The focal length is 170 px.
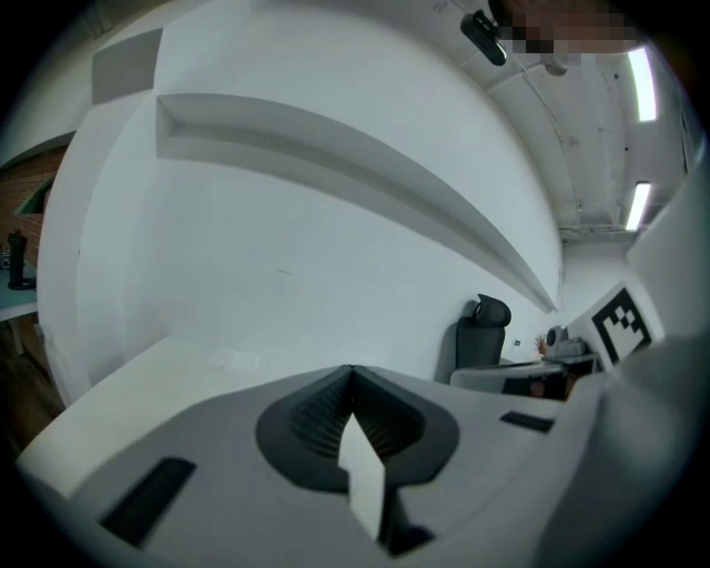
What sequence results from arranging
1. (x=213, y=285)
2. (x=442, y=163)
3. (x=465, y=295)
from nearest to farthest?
(x=213, y=285) < (x=442, y=163) < (x=465, y=295)

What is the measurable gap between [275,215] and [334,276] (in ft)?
0.859

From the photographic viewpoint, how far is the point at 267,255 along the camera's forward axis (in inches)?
17.90

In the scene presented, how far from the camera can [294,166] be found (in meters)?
0.451

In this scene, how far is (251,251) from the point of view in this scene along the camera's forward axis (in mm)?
435

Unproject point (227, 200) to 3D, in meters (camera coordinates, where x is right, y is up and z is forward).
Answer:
(-0.373, 0.247, 0.392)

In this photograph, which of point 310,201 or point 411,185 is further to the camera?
point 411,185

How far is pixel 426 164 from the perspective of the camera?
1.493 feet

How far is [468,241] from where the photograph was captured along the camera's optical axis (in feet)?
2.578

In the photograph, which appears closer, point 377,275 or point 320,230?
point 320,230

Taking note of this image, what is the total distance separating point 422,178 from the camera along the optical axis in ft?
1.661

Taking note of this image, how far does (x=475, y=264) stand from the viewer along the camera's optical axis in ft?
2.710

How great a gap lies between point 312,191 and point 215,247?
0.338 metres

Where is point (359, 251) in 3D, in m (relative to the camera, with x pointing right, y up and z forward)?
(0.017, 0.112, 0.561)

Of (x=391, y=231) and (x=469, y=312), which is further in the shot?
(x=469, y=312)

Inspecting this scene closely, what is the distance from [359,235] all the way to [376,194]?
0.173 m

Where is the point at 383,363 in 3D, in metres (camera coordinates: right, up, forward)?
(0.116, -0.326, 0.644)

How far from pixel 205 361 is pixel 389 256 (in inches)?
26.28

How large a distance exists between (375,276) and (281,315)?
1.120 feet

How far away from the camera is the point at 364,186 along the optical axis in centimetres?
54.4

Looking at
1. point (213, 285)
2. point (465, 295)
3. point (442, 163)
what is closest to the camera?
point (213, 285)

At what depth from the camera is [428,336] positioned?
0.728 meters

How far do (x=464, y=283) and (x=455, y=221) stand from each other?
327 mm
